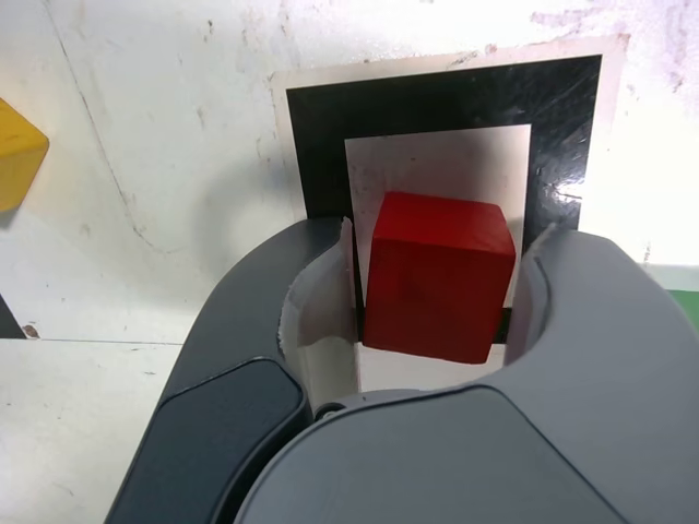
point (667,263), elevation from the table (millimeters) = 0
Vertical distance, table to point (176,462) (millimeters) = 113
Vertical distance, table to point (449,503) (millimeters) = 117
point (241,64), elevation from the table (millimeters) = 0
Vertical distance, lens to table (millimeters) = 149
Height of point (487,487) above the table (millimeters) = 115
